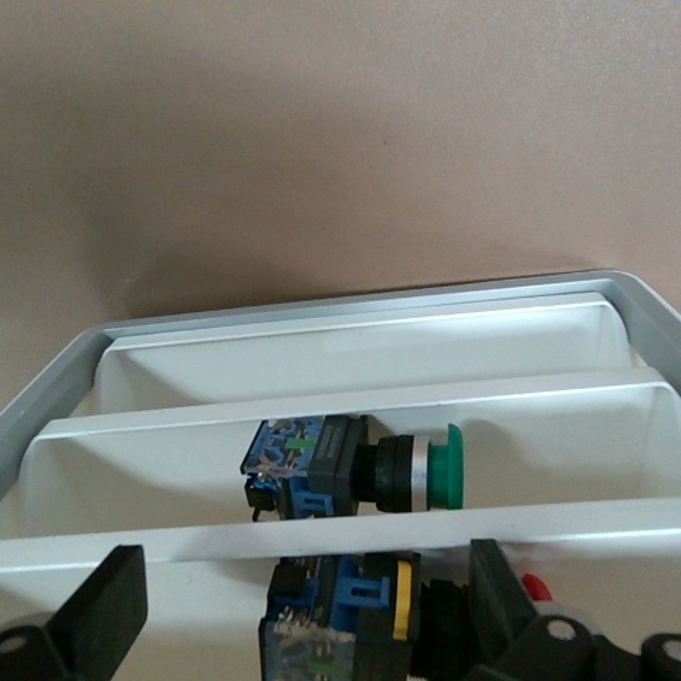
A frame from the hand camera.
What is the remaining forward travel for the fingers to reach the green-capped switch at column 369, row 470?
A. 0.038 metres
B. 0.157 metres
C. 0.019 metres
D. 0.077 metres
A
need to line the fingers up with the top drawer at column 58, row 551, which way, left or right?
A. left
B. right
A
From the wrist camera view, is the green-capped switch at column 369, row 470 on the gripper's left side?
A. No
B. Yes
A
